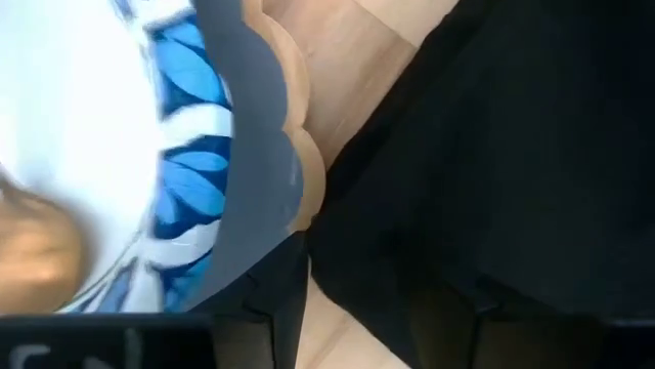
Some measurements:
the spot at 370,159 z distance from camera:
116 millimeters
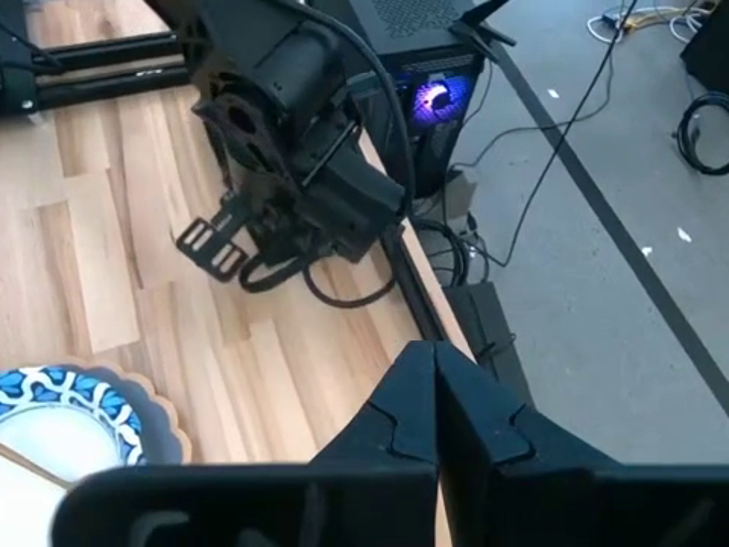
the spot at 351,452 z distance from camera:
61 millimeters
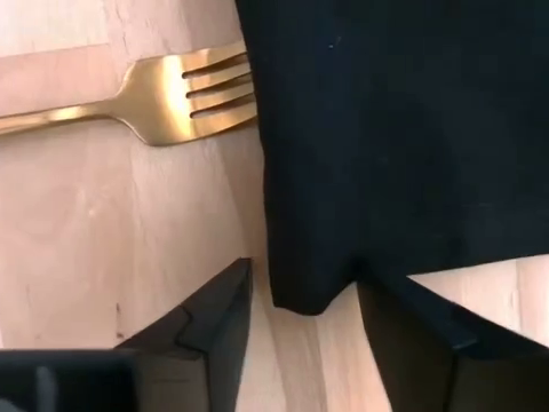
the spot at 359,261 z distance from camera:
104 millimeters
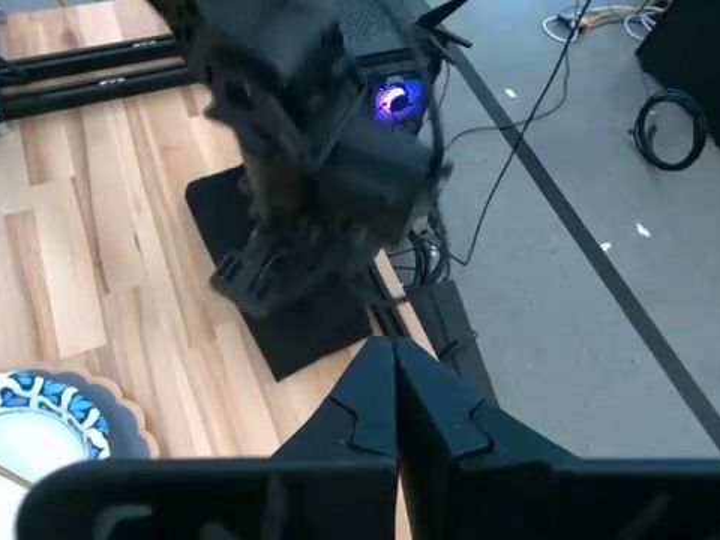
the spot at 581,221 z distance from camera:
1679 millimeters
